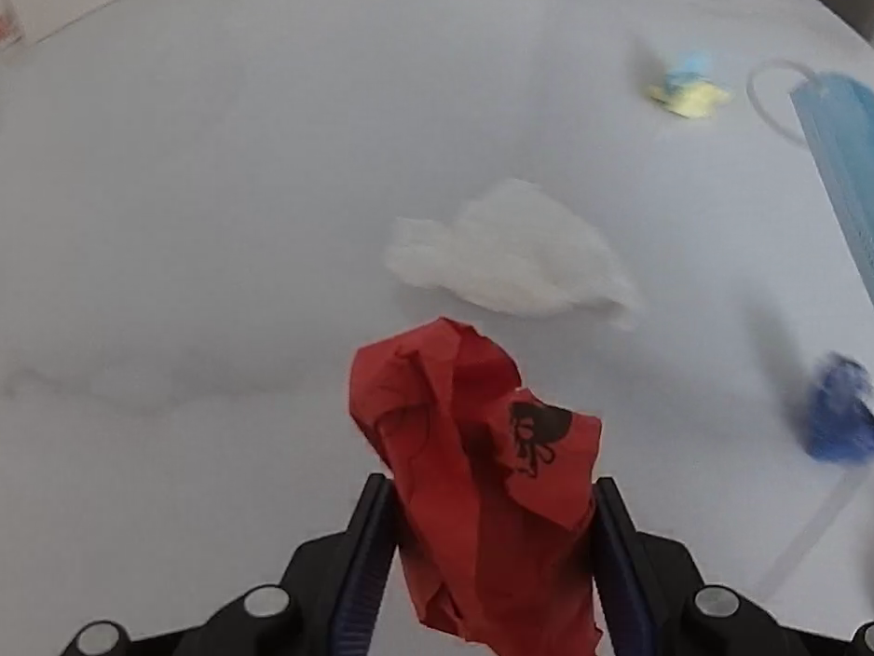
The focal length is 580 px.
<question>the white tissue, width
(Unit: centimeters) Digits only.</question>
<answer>11.3</answer>
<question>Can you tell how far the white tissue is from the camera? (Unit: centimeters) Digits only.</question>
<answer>24.9</answer>
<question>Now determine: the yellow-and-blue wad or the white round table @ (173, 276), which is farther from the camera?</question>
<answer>yellow-and-blue wad</answer>
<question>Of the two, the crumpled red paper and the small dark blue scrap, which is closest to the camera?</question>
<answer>crumpled red paper</answer>
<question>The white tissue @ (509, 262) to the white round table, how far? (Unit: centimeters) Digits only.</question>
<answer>16.8</answer>
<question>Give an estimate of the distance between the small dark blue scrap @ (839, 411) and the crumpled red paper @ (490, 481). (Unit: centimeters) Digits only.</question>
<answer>22.3</answer>
